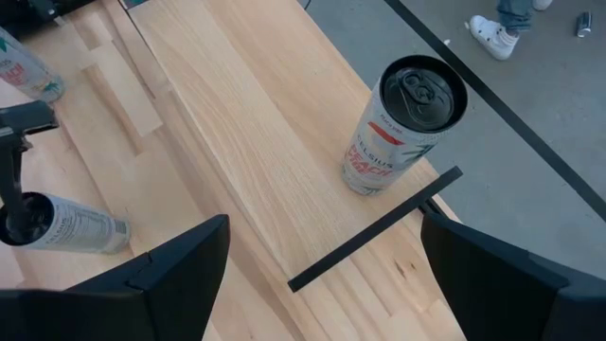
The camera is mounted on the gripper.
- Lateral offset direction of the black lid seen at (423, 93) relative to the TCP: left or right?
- From what I can see, right.
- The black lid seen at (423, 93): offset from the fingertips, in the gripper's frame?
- Move the gripper 2.6 inches to the right, 1.4 inches up and 3.9 inches forward.
